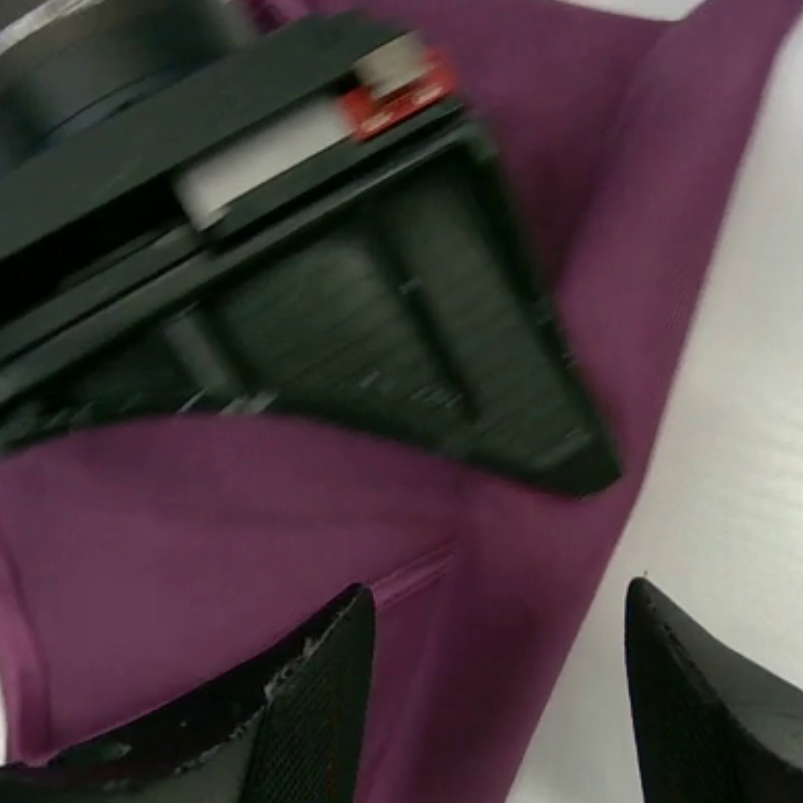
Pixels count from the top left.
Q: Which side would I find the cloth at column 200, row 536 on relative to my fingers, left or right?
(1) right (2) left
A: (2) left
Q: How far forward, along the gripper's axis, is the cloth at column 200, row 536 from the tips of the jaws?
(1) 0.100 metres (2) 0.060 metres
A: (2) 0.060 metres
